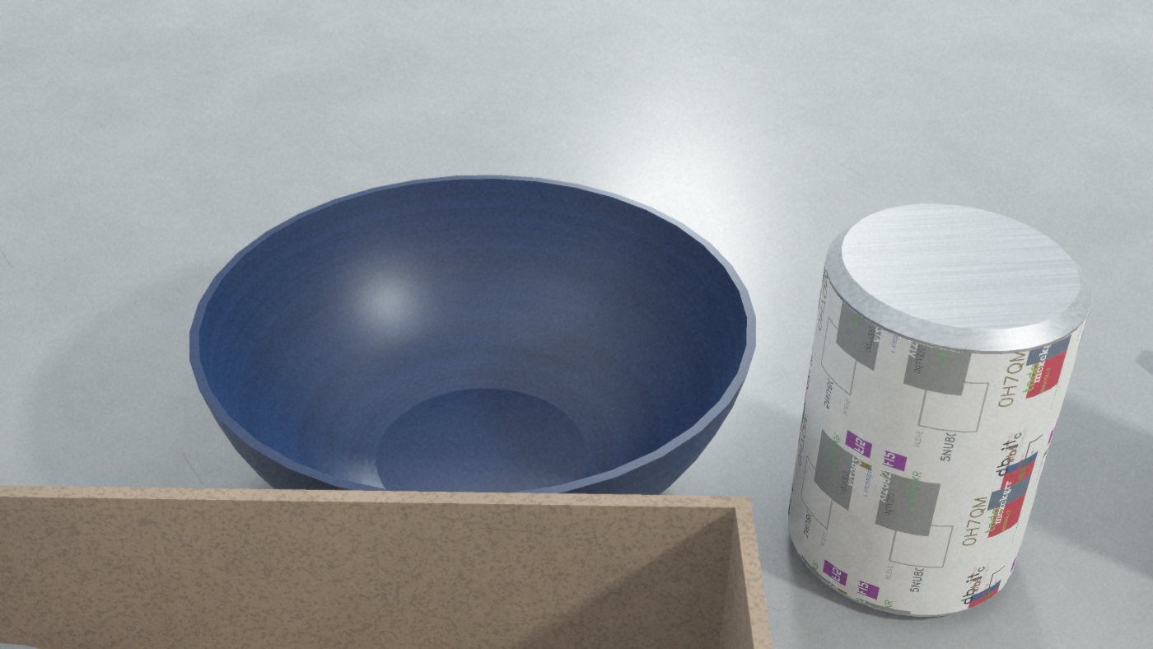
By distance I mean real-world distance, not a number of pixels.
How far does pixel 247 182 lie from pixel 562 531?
34.4cm

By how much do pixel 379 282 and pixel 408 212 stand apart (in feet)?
0.10

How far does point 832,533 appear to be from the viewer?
40.1 centimetres

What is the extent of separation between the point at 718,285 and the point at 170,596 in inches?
8.13

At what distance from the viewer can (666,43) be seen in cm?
76.8

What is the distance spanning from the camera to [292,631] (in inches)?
14.44

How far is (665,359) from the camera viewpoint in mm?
471

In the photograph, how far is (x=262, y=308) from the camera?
1.506 ft

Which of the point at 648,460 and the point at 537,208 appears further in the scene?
the point at 537,208

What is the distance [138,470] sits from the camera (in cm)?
45.8

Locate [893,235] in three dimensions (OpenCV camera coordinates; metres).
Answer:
(0.093, -0.026, 0.383)

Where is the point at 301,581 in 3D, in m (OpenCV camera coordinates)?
(-0.075, 0.070, 0.355)

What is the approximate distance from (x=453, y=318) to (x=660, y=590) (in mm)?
180

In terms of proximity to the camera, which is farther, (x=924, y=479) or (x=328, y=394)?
(x=328, y=394)

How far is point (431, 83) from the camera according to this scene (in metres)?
0.72

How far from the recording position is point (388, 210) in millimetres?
493

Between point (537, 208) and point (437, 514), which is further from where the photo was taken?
point (537, 208)
